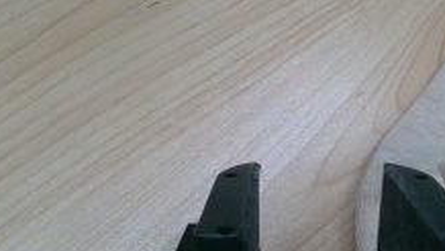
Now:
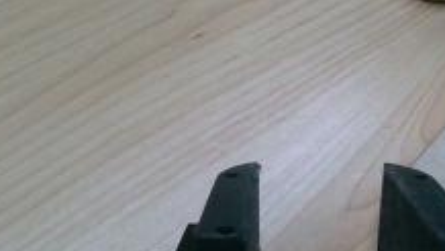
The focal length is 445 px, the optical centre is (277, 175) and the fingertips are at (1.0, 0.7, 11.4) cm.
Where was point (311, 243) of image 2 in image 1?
[276, 223]
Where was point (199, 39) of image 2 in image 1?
[154, 8]
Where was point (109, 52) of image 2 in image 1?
[56, 25]
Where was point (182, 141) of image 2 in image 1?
[136, 119]
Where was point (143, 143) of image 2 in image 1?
[94, 123]
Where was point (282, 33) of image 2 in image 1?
out of view
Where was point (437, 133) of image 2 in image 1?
[414, 99]
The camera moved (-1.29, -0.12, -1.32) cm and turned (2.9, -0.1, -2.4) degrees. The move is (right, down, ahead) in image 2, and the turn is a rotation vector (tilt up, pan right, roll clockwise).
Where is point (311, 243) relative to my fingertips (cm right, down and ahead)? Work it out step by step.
Match in image 1: (276, 223)
Lens distortion: small
With the camera's turn undone = (276, 223) rotated by (-2.9, 0.1, 2.4) degrees = (274, 246)
Shift in x = 274 - 311 = -37 px
Pixels from centre = 274 - 277 = -3 px
Depth = (focal length × move right - pixels from centre × move ahead) / shift = (445 × (-1.29) - (-3) × (-1.32)) / (-37) = (-574.05 - 3.96) / (-37) = -578.01 / (-37) = 15.6 cm
Right of the camera = (x - centre x) × depth / focal length = (311 - 277) × 15.6 / 445 = 1.2 cm
Down from the camera = (y - centre y) × depth / focal length = (243 - 175) × 15.6 / 445 = 2.4 cm
From the fingertips = (right, down, depth) - fingertips = (1.2, 2.4, 15.6) - (1.0, 0.7, 11.4) = (0.2, 1.7, 4.2) cm
Would the fingertips close on that exact spot? no
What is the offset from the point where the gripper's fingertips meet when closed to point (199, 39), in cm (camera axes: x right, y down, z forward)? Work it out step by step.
Match in image 1: (154, 8)
Lens distortion: small
With the camera's turn undone = (154, 8) rotated by (-2.9, 0.1, 2.4) degrees = (164, 28)
Shift in x = 164 - 199 = -35 px
Pixels from centre = 164 - 277 = -113 px
Depth = (focal length × move right - pixels from centre × move ahead) / shift = (445 × (-1.29) - (-113) × (-1.32)) / (-35) = (-574.05 - 149.16) / (-35) = -723.21 / (-35) = 20.7 cm
Right of the camera = (x - centre x) × depth / focal length = (199 - 277) × 20.7 / 445 = -3.6 cm
Down from the camera = (y - centre y) × depth / focal length = (39 - 175) × 20.7 / 445 = -6.3 cm
From the fingertips = (right, down, depth) - fingertips = (-3.6, -6.3, 20.7) - (1.0, 0.7, 11.4) = (-4.6, -7.0, 9.3) cm
Would the fingertips close on that exact spot? no
